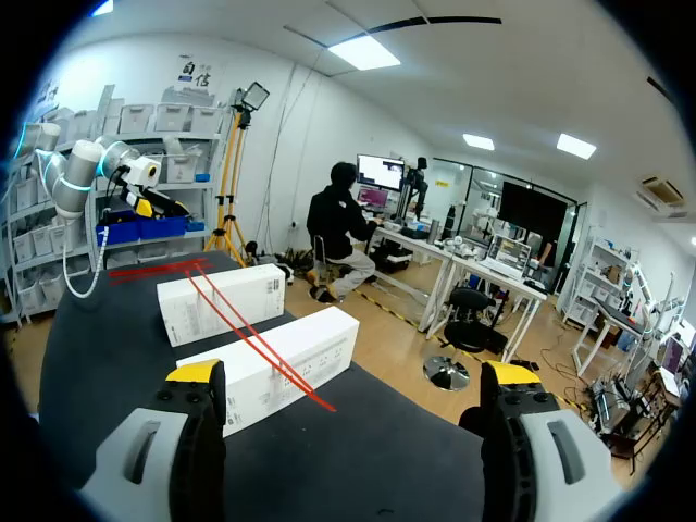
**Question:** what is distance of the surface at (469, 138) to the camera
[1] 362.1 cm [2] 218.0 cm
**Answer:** [1] 362.1 cm

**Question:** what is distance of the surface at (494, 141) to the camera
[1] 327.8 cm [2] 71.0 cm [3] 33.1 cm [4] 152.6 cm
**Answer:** [1] 327.8 cm

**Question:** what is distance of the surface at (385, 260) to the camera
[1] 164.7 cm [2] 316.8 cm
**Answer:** [2] 316.8 cm

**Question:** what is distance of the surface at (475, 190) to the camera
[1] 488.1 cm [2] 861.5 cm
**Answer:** [1] 488.1 cm

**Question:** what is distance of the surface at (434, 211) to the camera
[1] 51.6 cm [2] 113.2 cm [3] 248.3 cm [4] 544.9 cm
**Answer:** [4] 544.9 cm

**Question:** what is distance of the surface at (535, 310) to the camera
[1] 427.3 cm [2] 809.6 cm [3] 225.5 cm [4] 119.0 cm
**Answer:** [4] 119.0 cm

